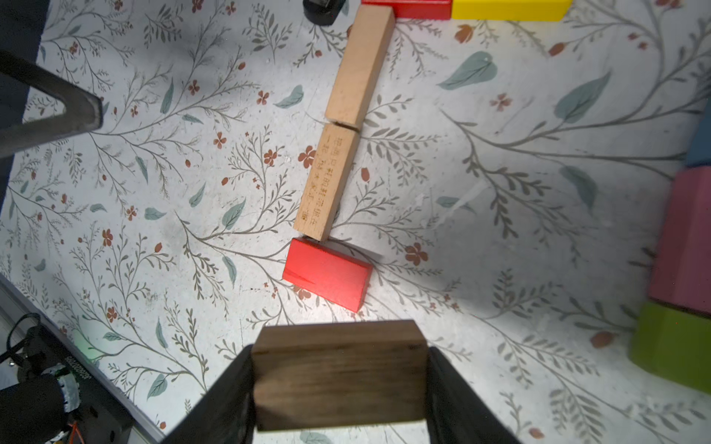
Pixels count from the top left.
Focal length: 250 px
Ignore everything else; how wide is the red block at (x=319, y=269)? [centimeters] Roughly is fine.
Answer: It's about 3 centimeters across.
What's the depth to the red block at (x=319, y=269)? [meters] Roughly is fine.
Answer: That's 0.17 meters.
